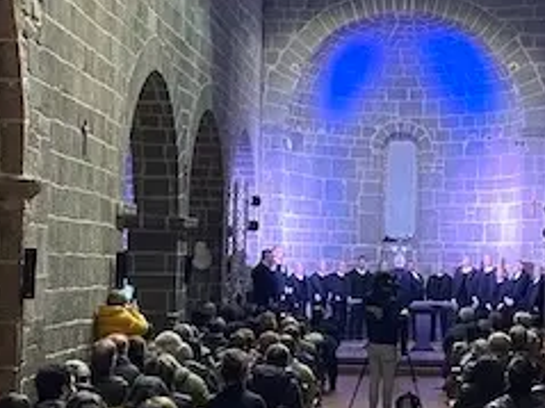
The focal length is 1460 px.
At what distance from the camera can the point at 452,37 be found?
2201cm

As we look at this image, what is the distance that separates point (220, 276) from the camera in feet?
56.5

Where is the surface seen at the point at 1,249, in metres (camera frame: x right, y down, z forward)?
(-1.62, 0.27, 8.82)

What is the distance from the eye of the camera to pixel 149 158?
1440cm

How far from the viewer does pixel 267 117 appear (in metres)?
21.4

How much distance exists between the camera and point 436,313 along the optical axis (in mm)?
21272

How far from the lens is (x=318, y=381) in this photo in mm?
13087

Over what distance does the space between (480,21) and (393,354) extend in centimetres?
848

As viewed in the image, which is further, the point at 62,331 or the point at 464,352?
the point at 464,352

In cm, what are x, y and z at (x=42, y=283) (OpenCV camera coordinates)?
(-146, 50, 935)

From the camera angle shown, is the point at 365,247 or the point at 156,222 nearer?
the point at 156,222

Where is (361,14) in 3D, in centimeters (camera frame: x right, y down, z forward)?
(129, -275, 2104)

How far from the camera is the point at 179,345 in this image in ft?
32.8

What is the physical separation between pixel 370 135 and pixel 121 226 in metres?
11.1

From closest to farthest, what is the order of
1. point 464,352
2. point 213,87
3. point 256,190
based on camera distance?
point 464,352
point 213,87
point 256,190

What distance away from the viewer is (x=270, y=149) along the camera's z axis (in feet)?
70.6

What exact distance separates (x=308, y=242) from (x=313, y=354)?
9618 millimetres

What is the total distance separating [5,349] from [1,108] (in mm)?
1450

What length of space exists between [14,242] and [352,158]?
14451 millimetres

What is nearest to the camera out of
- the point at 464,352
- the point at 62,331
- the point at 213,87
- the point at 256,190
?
the point at 62,331

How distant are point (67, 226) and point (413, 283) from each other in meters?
11.8

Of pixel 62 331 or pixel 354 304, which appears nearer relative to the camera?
pixel 62 331

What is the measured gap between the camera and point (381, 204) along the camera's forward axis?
2322cm
